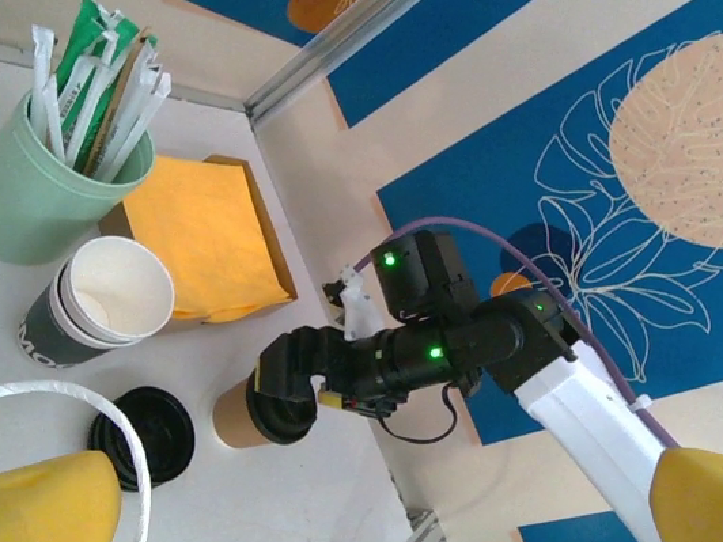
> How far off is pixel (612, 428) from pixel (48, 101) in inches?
18.0 in
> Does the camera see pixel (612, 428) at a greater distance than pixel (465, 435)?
no
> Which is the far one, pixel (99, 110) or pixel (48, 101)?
pixel (99, 110)
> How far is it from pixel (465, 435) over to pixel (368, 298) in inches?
14.3 in
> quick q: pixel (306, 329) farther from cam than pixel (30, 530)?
yes
